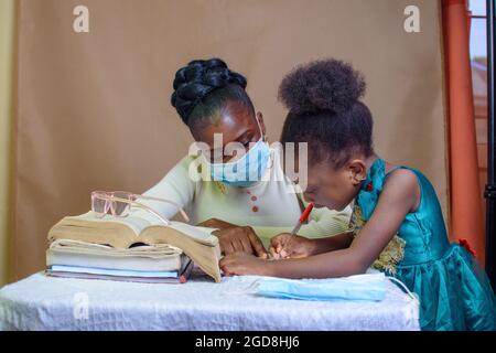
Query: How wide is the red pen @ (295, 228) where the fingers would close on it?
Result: around 0.01 m
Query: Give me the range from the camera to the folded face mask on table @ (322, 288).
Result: around 1.27 m
